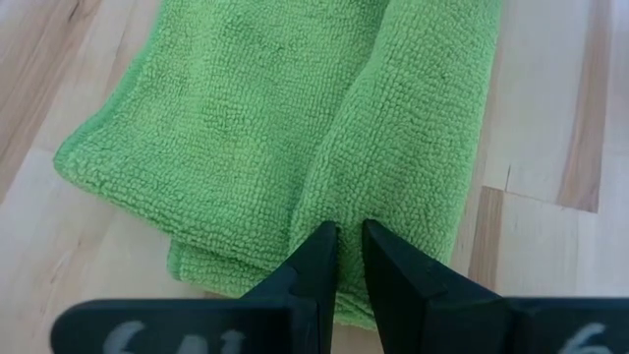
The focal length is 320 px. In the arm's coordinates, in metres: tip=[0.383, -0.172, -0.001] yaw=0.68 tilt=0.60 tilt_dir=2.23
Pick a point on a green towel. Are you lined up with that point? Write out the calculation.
Green towel: pixel (246, 128)
Where the gripper would land if lowered vertically: (346, 235)
Error right in the picture ~ -0.036 m
Error up in the picture ~ 0.038 m
Picture right, in the arm's axes = (cos(yaw), sin(yaw)) = (cos(0.68), sin(0.68)) = (0.778, 0.629)
Picture up, in the arm's axes = (-sin(yaw), cos(yaw)) = (-0.629, 0.778)
Move = error right * picture right + error up * picture up = -0.036 * (0.778, 0.629) + 0.038 * (-0.629, 0.778) = (-0.052, 0.007) m
Target = tip + move = (0.383, -0.172) + (-0.052, 0.007) = (0.331, -0.165) m
Length of the move = sqrt((-0.052)**2 + 0.007**2) = 0.052 m
Lined up (within 0.02 m)? 0.052 >= 0.02, so no
